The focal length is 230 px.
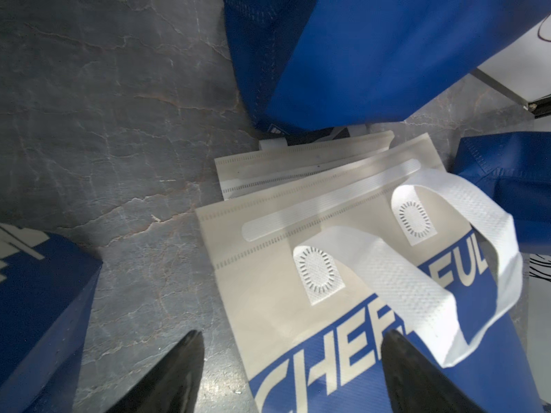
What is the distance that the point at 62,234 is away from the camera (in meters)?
0.171

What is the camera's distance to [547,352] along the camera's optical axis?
44.9 centimetres

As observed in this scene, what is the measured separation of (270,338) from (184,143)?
6.26 inches

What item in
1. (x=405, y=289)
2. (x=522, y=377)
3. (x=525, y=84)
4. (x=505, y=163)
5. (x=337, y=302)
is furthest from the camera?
(x=525, y=84)

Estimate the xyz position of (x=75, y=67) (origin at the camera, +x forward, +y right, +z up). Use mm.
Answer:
(175, -142, 92)

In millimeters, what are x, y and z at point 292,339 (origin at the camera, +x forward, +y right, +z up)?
(123, 9, -67)

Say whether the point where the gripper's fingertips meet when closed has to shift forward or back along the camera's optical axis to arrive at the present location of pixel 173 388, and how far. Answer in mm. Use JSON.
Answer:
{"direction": "back", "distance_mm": 21}

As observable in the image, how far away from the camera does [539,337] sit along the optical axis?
18.16 inches

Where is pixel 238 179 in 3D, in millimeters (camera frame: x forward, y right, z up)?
(218, -34, 23)

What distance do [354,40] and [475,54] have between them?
0.099 meters

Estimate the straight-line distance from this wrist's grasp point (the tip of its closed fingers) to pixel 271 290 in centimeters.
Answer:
3.2

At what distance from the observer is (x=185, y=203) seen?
7.93 inches

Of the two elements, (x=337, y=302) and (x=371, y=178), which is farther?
(x=371, y=178)

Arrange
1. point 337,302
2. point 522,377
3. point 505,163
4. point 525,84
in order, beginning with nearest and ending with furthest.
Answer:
1. point 337,302
2. point 522,377
3. point 505,163
4. point 525,84

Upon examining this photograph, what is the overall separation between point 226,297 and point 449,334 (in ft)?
0.359

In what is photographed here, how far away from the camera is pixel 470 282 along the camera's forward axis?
15.8 centimetres

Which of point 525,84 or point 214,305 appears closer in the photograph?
point 214,305

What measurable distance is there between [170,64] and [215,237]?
0.159 meters

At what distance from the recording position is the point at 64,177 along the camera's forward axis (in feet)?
0.564

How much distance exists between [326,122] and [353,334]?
0.496 ft

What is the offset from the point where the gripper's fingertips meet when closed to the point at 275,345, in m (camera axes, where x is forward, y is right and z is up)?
(0.025, -0.007, -0.017)

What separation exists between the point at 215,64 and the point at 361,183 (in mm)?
163

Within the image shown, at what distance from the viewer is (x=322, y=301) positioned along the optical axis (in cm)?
13.1

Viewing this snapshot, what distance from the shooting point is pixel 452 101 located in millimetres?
351

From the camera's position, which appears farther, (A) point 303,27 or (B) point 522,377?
(B) point 522,377

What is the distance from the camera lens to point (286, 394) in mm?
117

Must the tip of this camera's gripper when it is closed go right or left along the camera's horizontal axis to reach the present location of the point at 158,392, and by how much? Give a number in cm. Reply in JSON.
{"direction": "left", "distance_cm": 3.9}
